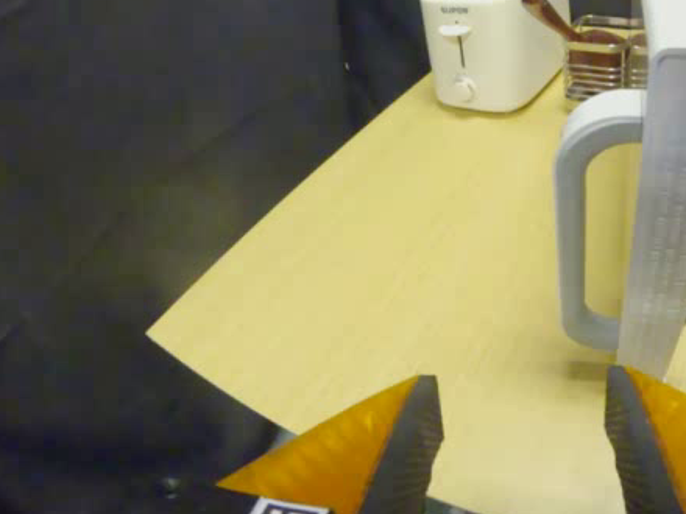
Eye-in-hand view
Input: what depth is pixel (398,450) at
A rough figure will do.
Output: 5 inches
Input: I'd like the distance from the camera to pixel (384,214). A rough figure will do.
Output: 21 inches
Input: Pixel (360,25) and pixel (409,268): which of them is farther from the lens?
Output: pixel (360,25)
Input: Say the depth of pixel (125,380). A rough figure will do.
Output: 35 inches
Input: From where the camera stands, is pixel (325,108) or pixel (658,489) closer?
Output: pixel (658,489)
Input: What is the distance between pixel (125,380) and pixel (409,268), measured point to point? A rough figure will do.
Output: 28 inches
